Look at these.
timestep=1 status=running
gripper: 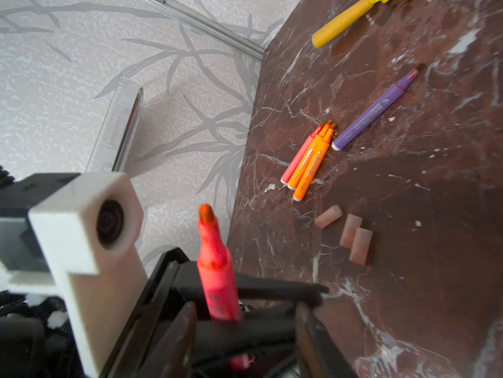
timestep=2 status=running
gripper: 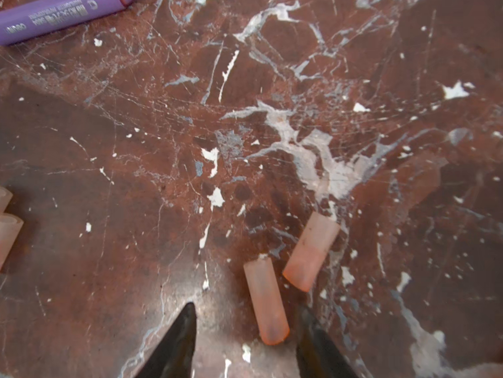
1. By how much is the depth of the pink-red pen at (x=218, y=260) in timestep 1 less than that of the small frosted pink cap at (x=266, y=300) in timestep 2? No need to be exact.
22 millimeters
